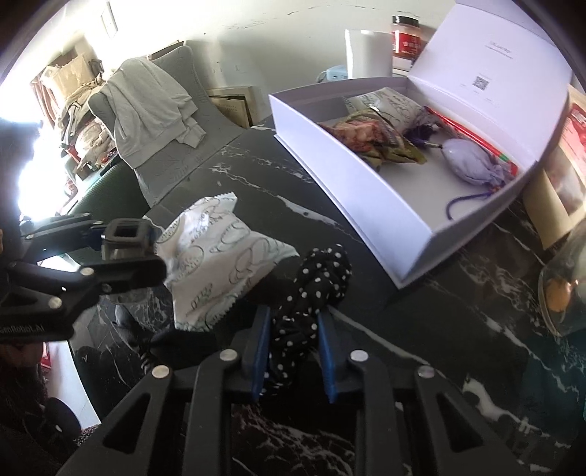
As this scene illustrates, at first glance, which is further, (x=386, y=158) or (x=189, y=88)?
(x=189, y=88)

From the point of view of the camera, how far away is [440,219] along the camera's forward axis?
0.154 meters

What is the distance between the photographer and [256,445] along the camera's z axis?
0.097 m

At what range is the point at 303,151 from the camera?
0.642 feet

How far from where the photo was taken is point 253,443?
0.318 ft

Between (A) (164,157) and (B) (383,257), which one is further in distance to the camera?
(A) (164,157)

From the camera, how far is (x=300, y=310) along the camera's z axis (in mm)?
113

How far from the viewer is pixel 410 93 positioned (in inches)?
9.43

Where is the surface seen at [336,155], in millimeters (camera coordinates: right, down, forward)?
(30, -67, 141)

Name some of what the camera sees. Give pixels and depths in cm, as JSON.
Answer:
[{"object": "pale lilac drawstring pouch", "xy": [472, 164], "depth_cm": 14.9}]

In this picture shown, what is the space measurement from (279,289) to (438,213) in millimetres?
142

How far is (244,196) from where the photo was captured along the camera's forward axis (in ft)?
0.661

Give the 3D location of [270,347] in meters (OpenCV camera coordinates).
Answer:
(-0.010, 0.046, 0.103)

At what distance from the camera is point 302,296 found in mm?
117

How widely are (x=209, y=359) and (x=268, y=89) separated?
2.815 ft

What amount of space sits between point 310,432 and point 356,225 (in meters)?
0.144

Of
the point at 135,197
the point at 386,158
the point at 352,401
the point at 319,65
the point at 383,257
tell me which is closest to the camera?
the point at 352,401

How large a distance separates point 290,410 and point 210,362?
2.71 inches
